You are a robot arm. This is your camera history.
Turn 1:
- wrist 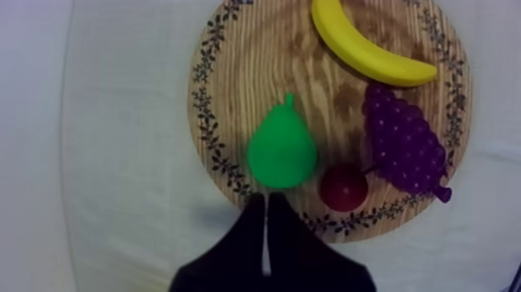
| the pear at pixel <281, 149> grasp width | 6.8 cm |
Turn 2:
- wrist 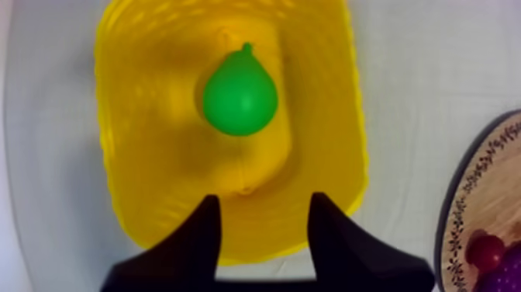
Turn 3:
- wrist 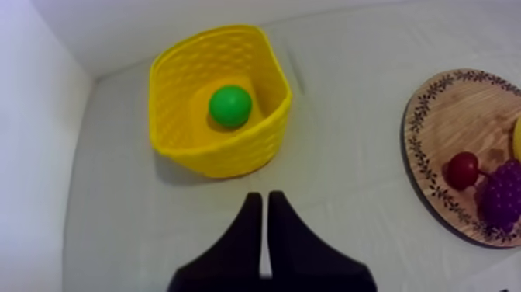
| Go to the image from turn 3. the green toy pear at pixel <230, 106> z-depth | 44.9 cm |
